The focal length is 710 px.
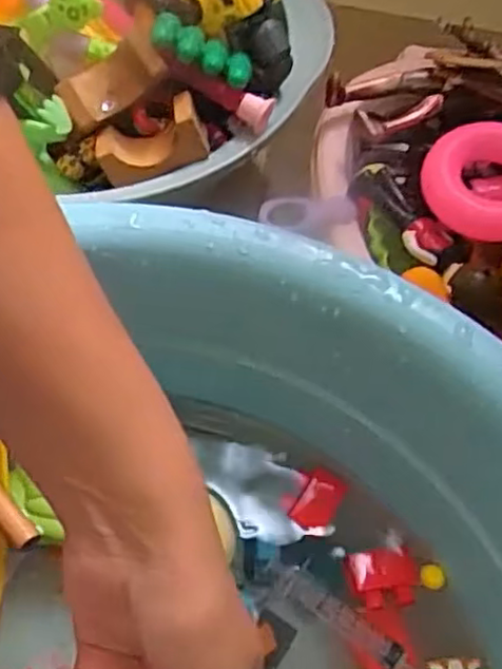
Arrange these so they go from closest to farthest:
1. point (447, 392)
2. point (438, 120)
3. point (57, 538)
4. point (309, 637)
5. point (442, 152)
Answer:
point (447, 392)
point (57, 538)
point (309, 637)
point (442, 152)
point (438, 120)

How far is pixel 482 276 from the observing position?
1.346 feet

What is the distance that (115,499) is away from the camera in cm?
23.0

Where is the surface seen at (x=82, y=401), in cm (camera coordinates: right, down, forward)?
(-5.3, 2.1, 22.0)

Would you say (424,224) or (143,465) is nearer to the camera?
(143,465)

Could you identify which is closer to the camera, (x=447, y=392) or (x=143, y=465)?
(x=143, y=465)

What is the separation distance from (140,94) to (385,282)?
191mm

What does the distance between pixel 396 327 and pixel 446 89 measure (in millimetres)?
222

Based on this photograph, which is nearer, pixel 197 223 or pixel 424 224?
pixel 197 223

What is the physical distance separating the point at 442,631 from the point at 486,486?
0.10m

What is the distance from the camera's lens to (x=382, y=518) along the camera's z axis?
1.198ft

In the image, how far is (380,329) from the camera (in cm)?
31.2

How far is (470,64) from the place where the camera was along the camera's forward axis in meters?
0.46

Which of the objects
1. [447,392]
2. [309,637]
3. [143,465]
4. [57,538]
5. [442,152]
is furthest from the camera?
[442,152]

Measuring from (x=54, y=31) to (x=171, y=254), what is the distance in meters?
0.20

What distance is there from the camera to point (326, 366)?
0.34 meters

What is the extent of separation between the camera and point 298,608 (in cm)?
37.4

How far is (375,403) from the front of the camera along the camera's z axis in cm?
33.5

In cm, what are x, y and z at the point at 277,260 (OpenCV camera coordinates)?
(1.2, -3.3, 31.8)

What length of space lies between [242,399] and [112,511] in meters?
0.15

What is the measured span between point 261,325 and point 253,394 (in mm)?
46

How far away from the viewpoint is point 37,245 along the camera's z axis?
0.686 feet

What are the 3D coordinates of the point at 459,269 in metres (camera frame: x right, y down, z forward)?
(0.116, -0.036, 0.412)
